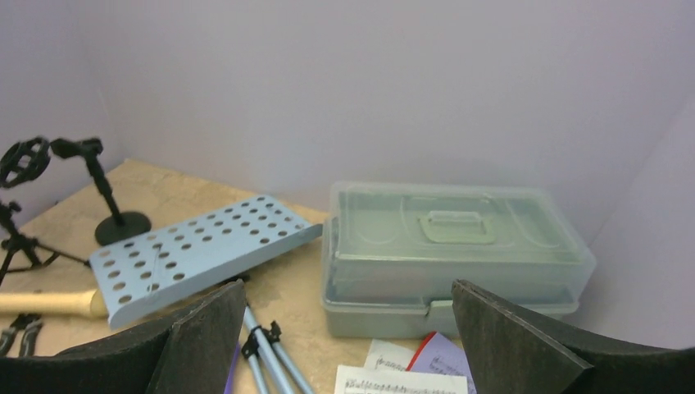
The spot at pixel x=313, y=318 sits 65.5 cm from the camera.
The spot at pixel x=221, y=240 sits 73.1 cm from the camera.
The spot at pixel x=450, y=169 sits 71.4 cm from the camera.
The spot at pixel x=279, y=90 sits 73.8 cm from the camera.
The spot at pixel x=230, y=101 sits 79.2 cm from the camera.
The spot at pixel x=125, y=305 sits 56.0 cm from the camera.
